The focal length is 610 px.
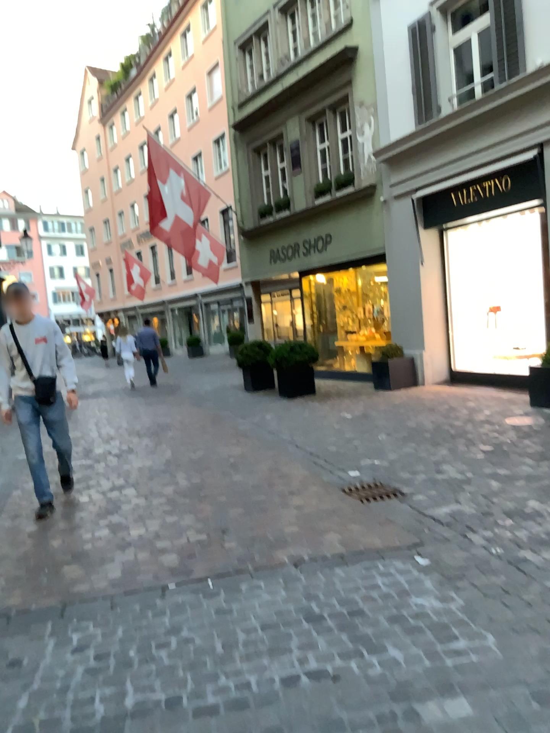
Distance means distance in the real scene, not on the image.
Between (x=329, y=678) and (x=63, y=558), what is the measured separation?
202 cm

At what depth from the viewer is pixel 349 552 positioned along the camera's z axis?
334cm

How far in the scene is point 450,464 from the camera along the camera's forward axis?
4.89 metres

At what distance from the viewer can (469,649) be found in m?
2.31

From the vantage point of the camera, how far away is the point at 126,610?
9.37 feet

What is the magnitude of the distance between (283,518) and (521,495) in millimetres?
1576

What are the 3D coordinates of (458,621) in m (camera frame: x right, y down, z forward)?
(0.76, 1.08, 2.52)

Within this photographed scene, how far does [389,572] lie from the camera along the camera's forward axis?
3039 millimetres

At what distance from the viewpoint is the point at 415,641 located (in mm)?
2383

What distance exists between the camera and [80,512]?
4.45 m

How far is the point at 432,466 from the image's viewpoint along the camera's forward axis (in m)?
4.86

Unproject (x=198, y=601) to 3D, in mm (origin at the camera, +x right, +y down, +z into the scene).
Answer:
(-355, 1134, 2867)

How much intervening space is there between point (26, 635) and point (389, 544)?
1.89 meters

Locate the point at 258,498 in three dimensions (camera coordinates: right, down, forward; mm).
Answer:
(-114, 999, 4391)

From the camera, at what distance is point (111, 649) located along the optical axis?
250 centimetres
